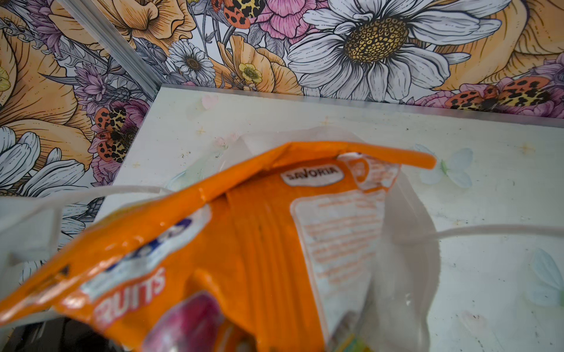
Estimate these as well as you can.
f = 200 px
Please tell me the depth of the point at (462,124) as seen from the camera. about 40.9 centimetres
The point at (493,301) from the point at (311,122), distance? about 43.9 centimetres
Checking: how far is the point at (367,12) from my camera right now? about 32.4 centimetres
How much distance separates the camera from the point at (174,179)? about 50.0 centimetres
